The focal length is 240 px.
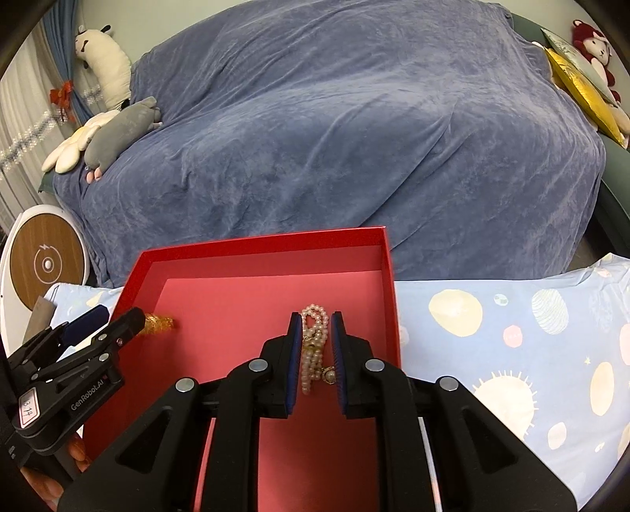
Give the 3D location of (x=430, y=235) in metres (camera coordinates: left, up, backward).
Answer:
(-0.291, 0.051, -0.562)

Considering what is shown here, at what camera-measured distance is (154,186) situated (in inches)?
23.70

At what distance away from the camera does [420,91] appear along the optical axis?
48.9cm

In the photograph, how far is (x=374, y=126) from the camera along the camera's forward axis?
461 millimetres

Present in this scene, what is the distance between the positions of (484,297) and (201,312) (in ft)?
0.82

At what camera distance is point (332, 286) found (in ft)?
0.64

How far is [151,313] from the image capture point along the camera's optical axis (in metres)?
0.21

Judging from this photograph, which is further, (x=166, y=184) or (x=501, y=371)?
(x=166, y=184)

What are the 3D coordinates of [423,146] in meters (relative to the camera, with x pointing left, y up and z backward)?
(-0.240, 0.241, -0.460)

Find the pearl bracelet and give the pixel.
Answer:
(313, 355)

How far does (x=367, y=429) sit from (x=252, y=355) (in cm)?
10.1

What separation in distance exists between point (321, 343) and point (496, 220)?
601 mm

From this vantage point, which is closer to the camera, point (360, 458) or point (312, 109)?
point (360, 458)

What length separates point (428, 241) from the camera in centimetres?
57.0

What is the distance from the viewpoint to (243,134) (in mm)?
521

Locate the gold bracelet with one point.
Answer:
[159, 322]

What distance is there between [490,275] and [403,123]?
0.49m

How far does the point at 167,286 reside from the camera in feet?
0.77

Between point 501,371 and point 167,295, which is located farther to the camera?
point 167,295
